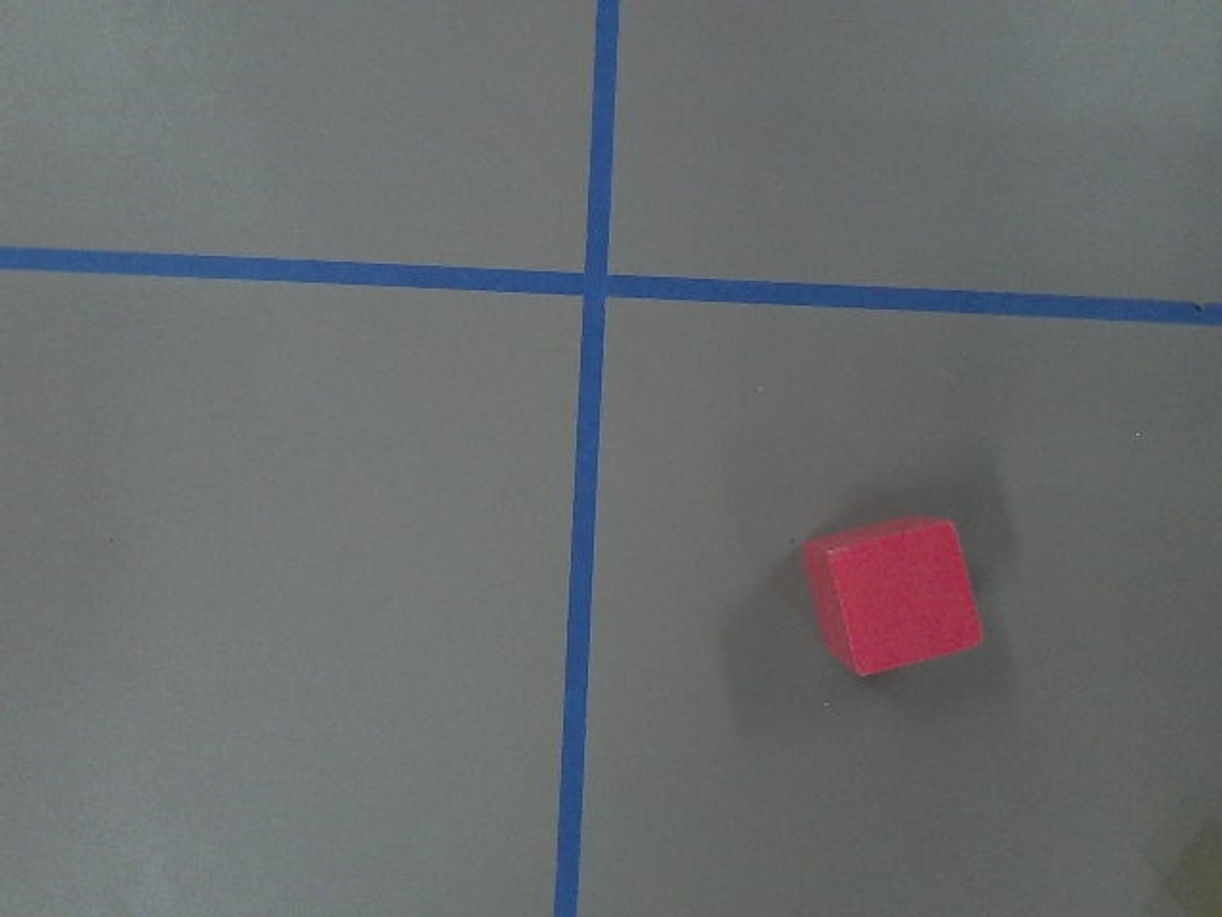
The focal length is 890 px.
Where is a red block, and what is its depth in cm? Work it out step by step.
Position in the image: (888, 581)
Edge pixels: (818, 612), (967, 576)
Apparent span = √((967 - 818)² + (612 - 576)²) = 153 px
Real span ≈ 6.0 cm
Depth = focal length · real span / apparent span = 890 · 6.0 / 153 = 34.9 cm
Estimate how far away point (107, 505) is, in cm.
39.1
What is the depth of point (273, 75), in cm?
39.5
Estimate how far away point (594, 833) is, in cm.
38.7
